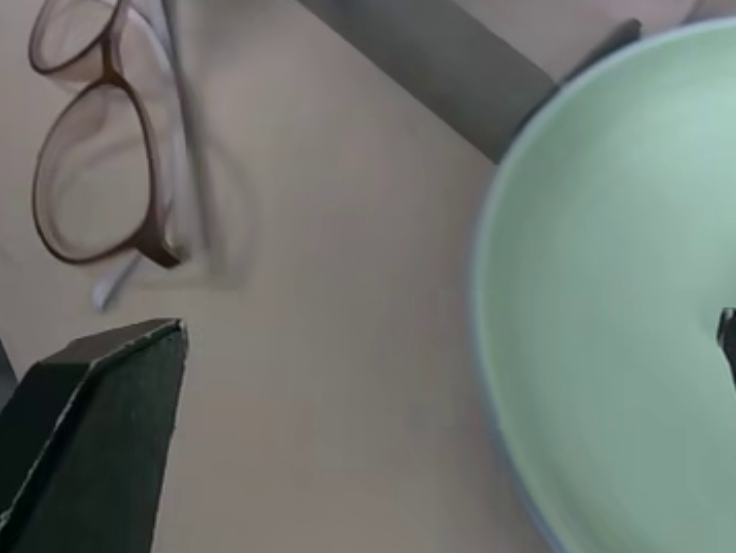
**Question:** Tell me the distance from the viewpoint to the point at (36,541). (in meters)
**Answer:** approx. 0.06 m

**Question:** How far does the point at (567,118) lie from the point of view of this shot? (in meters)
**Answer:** approx. 0.19 m

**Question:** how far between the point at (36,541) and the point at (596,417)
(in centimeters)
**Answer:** approx. 13 cm

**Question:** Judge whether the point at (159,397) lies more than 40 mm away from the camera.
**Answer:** yep

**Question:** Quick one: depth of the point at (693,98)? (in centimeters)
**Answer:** approx. 20 cm

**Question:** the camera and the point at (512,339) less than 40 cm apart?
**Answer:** yep

